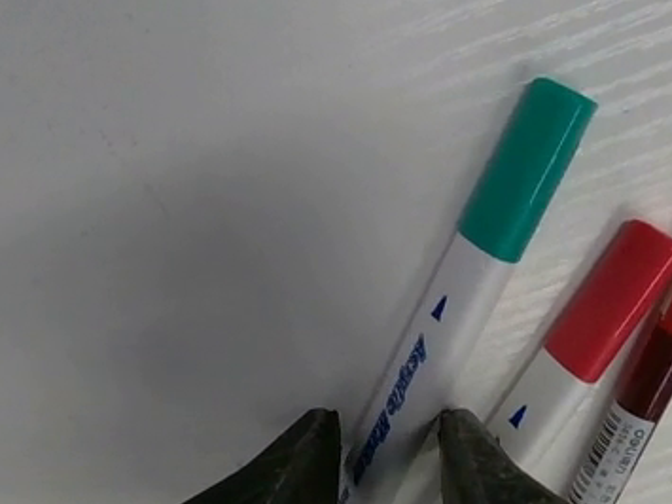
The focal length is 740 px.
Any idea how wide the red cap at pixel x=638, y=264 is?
0.5 inches
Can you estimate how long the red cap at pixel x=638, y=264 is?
1.2 inches
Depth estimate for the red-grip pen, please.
5.5 inches
